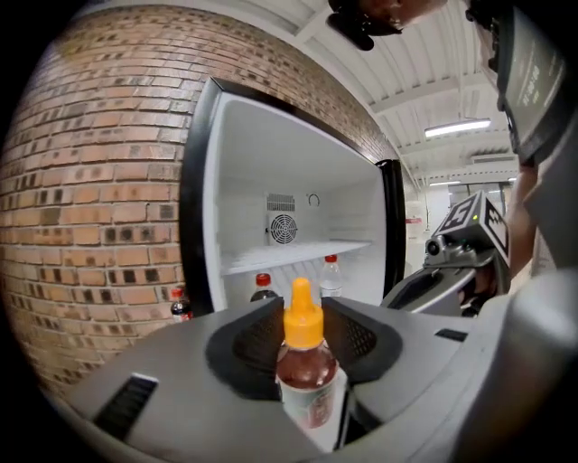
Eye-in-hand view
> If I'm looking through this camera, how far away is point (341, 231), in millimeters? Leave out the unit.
421
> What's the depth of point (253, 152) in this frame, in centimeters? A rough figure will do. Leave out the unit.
21
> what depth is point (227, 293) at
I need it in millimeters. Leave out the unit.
285
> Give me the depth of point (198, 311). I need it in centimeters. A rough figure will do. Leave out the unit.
10
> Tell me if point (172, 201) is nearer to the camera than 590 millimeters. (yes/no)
Yes
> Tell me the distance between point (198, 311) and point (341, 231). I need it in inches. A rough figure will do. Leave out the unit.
16
